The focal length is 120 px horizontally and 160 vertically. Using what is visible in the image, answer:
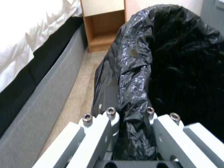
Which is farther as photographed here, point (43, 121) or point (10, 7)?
point (43, 121)

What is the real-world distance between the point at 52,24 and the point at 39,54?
0.152 m

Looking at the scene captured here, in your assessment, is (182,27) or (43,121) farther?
(43,121)

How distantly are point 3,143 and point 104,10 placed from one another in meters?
0.955

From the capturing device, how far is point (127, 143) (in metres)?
0.088

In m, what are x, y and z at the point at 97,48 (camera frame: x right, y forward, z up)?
(-0.146, 1.199, 0.272)

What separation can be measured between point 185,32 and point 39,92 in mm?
605

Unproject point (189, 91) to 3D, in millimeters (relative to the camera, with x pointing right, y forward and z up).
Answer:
(140, 212, -10)

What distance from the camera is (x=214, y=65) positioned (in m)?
0.176

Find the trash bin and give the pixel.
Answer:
(179, 57)

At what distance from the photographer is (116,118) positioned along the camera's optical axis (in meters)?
0.094

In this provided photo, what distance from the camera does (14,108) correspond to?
44.1 cm

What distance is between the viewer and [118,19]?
1329 mm

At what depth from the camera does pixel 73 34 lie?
1.013 m

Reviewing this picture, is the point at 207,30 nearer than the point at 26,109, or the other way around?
the point at 207,30

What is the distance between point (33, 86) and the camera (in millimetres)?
541

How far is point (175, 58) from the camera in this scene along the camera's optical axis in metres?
0.186

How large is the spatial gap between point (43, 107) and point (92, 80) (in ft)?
1.287
